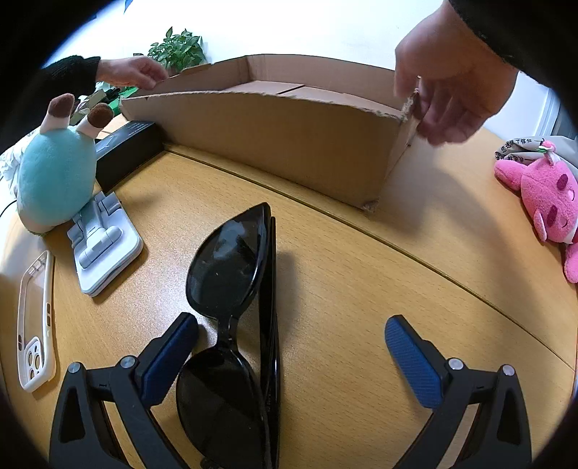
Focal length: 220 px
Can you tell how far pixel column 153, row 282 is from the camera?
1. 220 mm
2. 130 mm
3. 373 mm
2

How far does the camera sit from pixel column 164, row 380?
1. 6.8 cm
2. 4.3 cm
1

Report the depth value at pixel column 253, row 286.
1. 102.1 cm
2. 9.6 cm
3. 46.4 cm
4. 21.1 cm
2

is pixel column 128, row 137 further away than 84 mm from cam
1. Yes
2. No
1

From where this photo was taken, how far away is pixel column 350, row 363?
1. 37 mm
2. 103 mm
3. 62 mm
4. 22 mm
2

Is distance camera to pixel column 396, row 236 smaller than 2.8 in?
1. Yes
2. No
2

